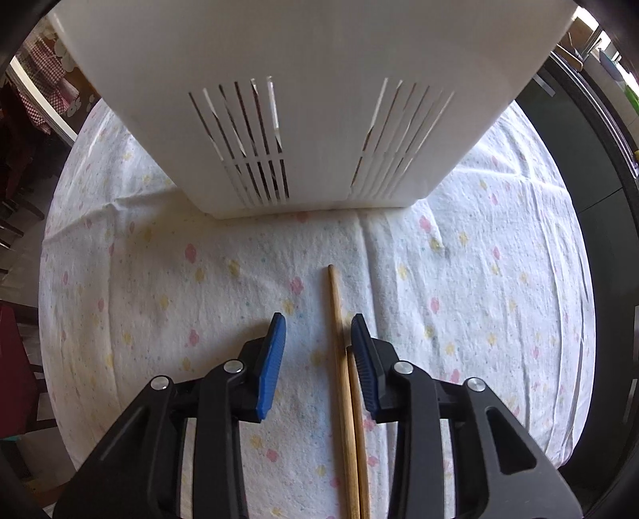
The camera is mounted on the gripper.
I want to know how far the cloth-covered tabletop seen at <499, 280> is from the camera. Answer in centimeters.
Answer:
14.0
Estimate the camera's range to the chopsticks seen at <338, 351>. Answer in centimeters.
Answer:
12.6
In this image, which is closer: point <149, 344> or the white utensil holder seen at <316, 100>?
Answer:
white utensil holder seen at <316, 100>
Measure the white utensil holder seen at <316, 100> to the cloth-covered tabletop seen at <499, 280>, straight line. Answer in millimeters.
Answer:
164
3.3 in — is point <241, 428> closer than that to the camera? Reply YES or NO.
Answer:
NO
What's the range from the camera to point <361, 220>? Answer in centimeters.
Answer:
14.3
